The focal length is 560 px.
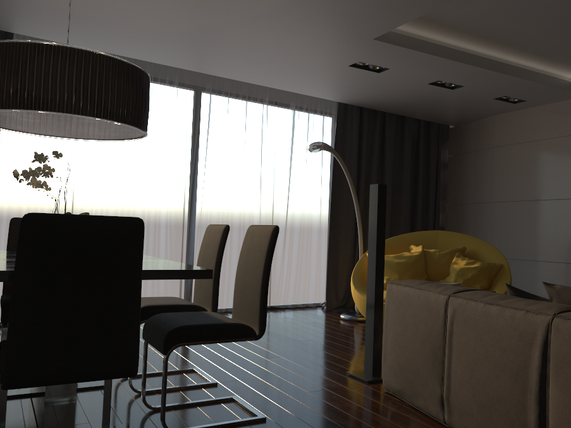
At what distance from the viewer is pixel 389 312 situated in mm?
3198

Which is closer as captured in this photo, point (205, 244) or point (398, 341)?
point (398, 341)

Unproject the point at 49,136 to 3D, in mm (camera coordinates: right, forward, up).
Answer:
(-1304, 3247, 431)

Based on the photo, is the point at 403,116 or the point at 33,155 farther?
the point at 403,116

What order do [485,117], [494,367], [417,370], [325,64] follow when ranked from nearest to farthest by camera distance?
[494,367], [417,370], [325,64], [485,117]

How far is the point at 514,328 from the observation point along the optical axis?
2168 millimetres

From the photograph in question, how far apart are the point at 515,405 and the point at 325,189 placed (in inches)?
201

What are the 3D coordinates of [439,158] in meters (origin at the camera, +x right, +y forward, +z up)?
(2.15, 7.61, 0.77)

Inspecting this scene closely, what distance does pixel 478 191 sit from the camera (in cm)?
704

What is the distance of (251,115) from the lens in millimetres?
6537

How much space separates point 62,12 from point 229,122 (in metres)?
2.38

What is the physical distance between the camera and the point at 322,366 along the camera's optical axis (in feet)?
12.8

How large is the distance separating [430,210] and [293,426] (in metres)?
5.34

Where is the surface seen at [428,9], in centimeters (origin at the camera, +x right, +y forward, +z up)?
(98, 374, 141)

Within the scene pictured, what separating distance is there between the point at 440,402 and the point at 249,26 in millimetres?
3058

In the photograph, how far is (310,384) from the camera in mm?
3434

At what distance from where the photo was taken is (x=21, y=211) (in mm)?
5260

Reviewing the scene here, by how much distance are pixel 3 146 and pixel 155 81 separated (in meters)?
1.58

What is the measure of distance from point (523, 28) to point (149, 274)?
12.3 feet

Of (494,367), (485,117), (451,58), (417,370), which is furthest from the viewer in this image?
(485,117)

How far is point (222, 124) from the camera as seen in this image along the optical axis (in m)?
6.32

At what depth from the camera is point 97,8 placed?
4.17 metres

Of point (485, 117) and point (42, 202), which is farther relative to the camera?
point (485, 117)
